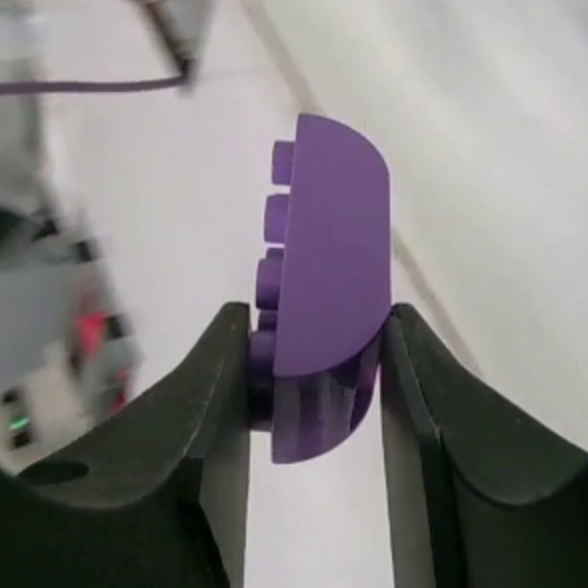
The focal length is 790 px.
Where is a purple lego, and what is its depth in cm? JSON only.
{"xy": [331, 279], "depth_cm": 13.2}
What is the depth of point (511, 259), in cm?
35.9
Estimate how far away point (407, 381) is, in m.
0.104
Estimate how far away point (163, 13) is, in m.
0.600
